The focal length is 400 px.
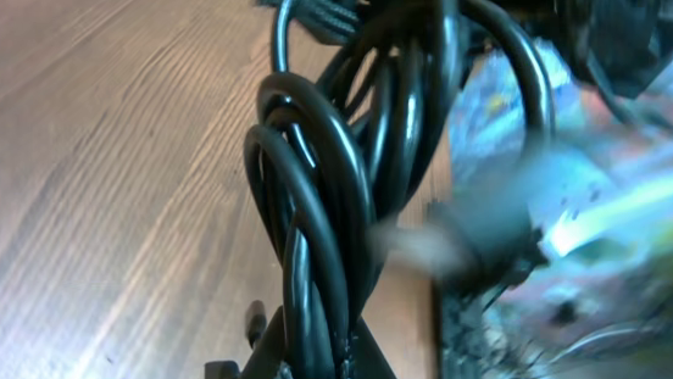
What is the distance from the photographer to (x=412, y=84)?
9.1 cm

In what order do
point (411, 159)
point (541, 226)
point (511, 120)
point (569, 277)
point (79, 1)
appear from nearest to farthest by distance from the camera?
point (411, 159)
point (541, 226)
point (79, 1)
point (511, 120)
point (569, 277)

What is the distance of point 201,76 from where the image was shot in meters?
0.606

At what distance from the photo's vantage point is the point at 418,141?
90mm

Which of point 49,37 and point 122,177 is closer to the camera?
point 122,177

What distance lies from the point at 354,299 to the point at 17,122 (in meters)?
0.503

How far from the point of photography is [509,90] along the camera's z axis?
96.2 cm

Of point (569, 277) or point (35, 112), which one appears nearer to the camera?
point (35, 112)

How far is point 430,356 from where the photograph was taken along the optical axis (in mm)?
495

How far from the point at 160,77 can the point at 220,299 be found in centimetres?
34.1

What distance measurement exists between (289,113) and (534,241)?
42.1 cm

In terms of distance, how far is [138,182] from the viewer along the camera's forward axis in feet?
1.486

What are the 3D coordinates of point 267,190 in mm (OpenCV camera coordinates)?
(-18, 0, 103)

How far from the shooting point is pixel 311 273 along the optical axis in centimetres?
8.5

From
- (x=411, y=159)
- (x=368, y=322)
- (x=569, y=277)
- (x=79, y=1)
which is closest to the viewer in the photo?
(x=411, y=159)

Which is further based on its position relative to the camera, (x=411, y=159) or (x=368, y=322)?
(x=368, y=322)

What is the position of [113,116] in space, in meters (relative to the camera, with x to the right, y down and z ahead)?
(-0.281, -0.092, 0.490)

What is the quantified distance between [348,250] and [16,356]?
1.201 ft

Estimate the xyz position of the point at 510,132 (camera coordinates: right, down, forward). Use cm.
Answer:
(44.8, -14.8, 103.1)

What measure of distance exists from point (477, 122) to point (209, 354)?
87.7cm

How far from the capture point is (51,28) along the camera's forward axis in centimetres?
52.8

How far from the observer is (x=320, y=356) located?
0.262ft
